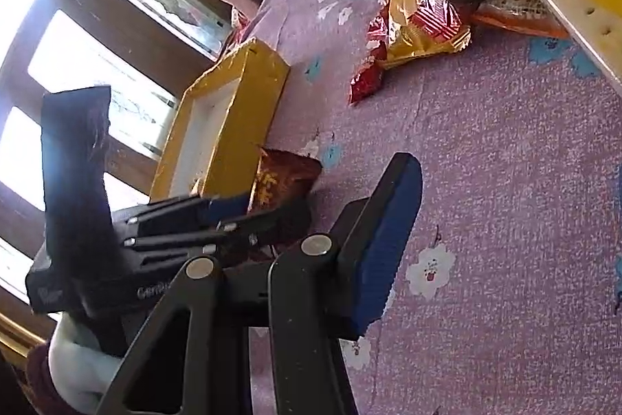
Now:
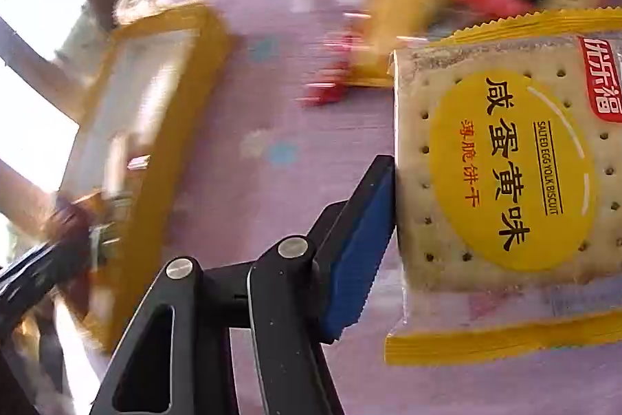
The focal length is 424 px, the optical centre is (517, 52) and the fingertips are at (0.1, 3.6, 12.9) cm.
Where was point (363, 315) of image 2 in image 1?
[389, 305]
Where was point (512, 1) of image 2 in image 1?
out of view
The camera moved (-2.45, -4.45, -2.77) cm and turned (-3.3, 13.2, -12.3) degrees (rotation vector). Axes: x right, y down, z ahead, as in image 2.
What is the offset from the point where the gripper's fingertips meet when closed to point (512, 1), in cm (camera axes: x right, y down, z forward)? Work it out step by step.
Same point in image 1: out of view, so can't triangulate
Estimated depth ≈ 20.5 cm
Right of the camera = (x - centre x) * depth / focal length = (512 - 517) * 20.5 / 424 = -0.2 cm
Down from the camera = (y - centre y) * depth / focal length = (1 - 52) * 20.5 / 424 = -2.5 cm
Offset = (right, down, depth) - fingertips = (-0.2, -2.5, 20.5) - (0.1, 3.6, 12.9) = (-0.3, -6.1, 7.6) cm
Is that point where the fingertips would close? no
